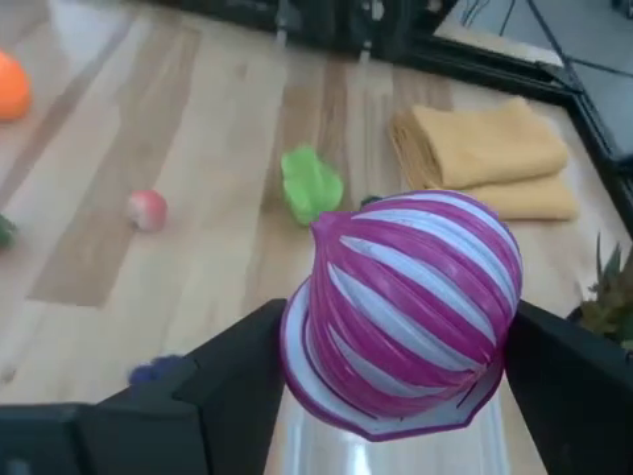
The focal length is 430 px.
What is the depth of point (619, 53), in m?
3.16
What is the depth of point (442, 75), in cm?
59.1
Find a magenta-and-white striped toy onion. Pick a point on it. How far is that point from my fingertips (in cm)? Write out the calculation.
Where the fingertips would meet: pixel (393, 314), depth ≈ 10.9 cm
Magenta-and-white striped toy onion: pixel (410, 310), depth ≈ 7.7 cm
Forward = object depth - fingertip depth = 7.7 - 10.9 = -3.2 cm
Right of the fingertips ≈ 0.0 cm
Down from the fingertips ≈ -0.6 cm
Straight-line distance = sqrt(forward^2 + right^2 + down^2) = sqrt((-3.2)^2 + 0.0^2 + (-0.6)^2) = 3.3 cm
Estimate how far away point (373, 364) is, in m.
0.08
